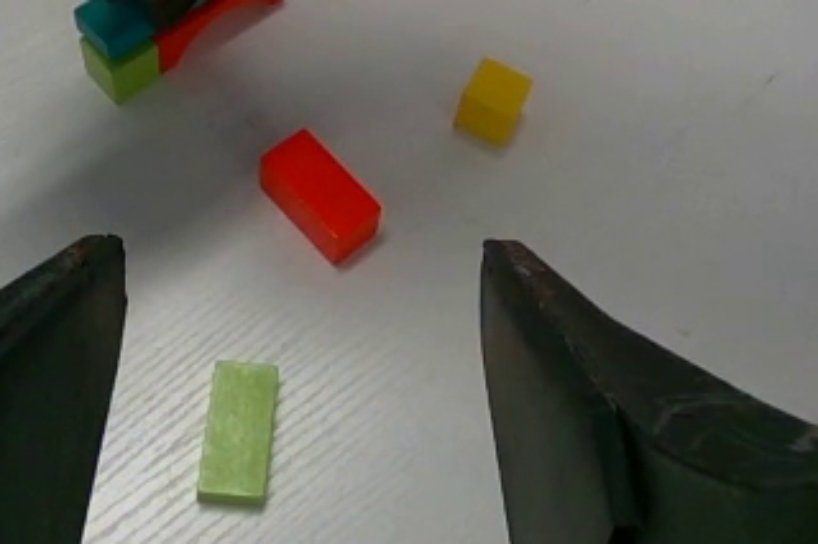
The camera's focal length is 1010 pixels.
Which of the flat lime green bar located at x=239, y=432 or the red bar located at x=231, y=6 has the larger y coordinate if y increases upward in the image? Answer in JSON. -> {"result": "the red bar"}
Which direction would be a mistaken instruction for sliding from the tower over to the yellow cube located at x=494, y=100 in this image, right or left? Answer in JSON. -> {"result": "left"}
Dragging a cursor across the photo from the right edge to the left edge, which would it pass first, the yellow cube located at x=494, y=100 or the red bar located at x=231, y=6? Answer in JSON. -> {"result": "the yellow cube"}
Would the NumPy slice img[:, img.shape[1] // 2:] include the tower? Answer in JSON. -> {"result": "no"}
